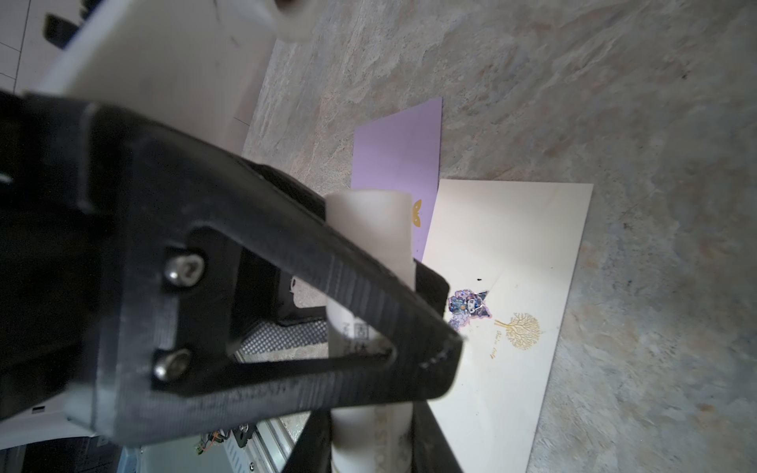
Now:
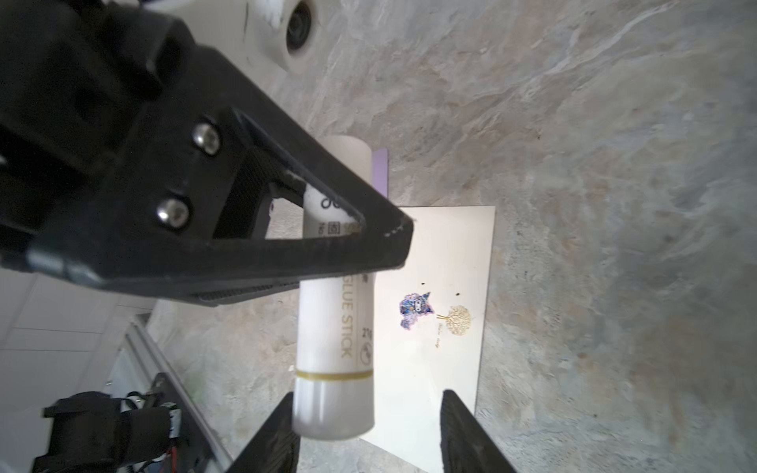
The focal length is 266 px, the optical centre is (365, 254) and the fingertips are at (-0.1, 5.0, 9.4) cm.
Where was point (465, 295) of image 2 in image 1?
[534, 302]
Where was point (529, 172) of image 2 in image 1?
[658, 134]
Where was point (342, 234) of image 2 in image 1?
[372, 353]
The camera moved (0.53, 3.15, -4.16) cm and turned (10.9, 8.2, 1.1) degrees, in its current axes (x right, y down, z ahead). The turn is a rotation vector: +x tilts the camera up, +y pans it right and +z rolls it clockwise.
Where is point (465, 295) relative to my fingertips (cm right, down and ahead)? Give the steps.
Same point in image 1: (534, 302)
Lens distortion: small
With the camera's turn undone = (534, 302) rotated by (-10.9, -8.2, -1.1) degrees = (493, 348)
Parallax in y = 348 - 295 = 53 px
Pixels from centre = 348 - 254 = 94 px
Depth = (focal length * move down - pixels from centre * move ahead) / parallax = (266 * 3.15 - 94 * (-4.16)) / 53 = (837.9 - (-391.04)) / 53 = 1228.94 / 53 = 23.2 cm
Right of the camera ≈ 8.7 cm
Down from the camera ≈ 3.4 cm
From the fingertips = (right, down, depth) - fingertips = (8.7, 3.4, 23.2) - (-0.1, 5.0, 9.4) = (8.8, -1.6, 13.8) cm
Would the fingertips close on that exact spot? no
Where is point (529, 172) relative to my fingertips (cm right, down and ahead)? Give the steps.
Same point in image 1: (658, 134)
Lens distortion: small
With the camera's turn undone = (658, 134) rotated by (-10.9, -8.2, -1.1) degrees = (570, 197)
Parallax in x = 570 - 529 = 41 px
Pixels from centre = 570 - 365 = 205 px
Depth = (focal length * move right - pixels from centre * move ahead) / parallax = (266 * 0.53 - 205 * (-4.16)) / 41 = (140.98 - (-852.8)) / 41 = 993.78 / 41 = 24.2 cm
Right of the camera ≈ 15.0 cm
Down from the camera ≈ -7.0 cm
From the fingertips = (right, down, depth) - fingertips = (15.0, -7.0, 24.2) - (-0.1, 5.0, 9.4) = (15.1, -12.0, 14.8) cm
Would the fingertips close on that exact spot? no
